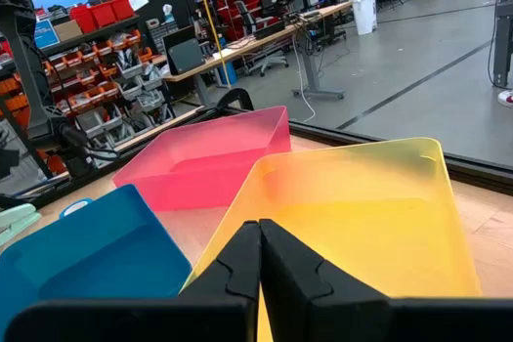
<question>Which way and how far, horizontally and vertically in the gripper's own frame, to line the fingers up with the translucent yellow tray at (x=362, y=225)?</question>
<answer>The gripper should go 12.9 cm right and 10.3 cm down.</answer>
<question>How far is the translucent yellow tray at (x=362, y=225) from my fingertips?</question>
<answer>That's about 25.3 cm.</answer>
